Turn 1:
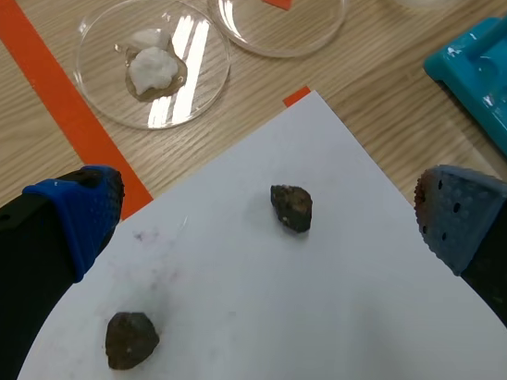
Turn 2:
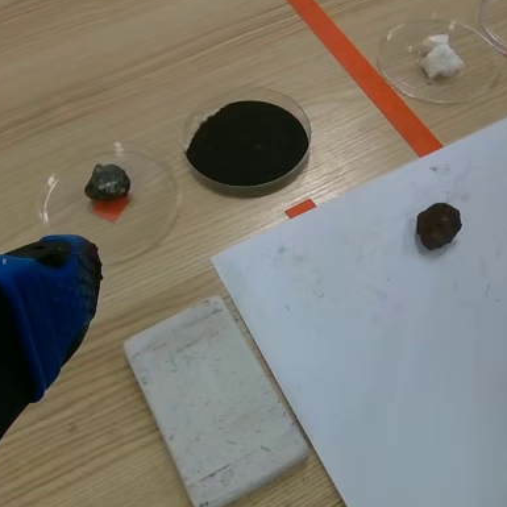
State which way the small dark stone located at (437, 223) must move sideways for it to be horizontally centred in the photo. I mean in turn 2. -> left
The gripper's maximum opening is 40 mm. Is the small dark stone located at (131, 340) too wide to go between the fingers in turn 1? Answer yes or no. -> no
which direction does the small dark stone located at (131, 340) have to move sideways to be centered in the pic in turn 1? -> right
